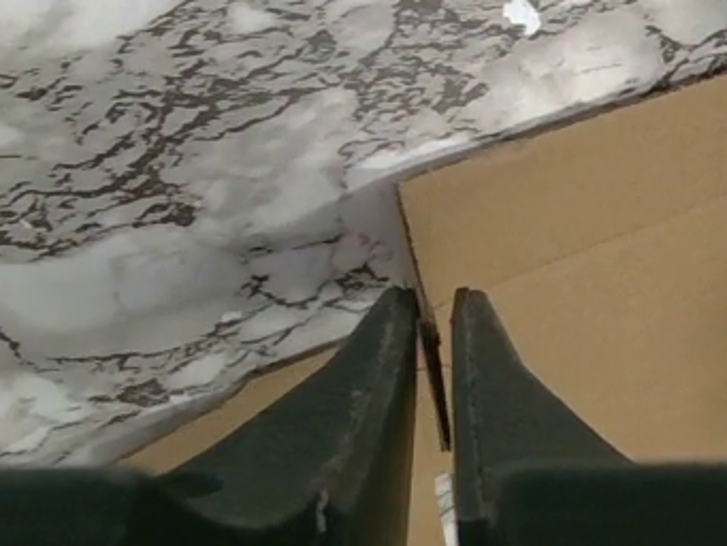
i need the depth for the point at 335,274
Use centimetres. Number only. 17.0
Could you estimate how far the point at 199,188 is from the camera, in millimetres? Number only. 154
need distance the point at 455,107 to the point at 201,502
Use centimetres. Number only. 10.9
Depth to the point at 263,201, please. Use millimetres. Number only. 159
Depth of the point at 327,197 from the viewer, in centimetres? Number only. 16.3
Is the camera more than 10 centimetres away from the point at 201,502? No.
